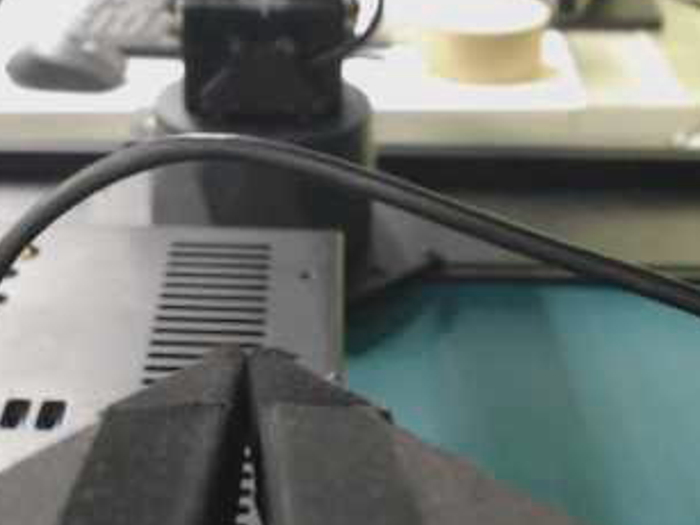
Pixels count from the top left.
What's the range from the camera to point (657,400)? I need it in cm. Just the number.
61.3
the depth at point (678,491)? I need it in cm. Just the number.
55.7
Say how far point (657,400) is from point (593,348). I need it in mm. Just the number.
45
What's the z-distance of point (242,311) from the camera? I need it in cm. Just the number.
37.9
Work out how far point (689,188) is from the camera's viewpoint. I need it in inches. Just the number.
31.6
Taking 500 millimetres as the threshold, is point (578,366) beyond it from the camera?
Yes.
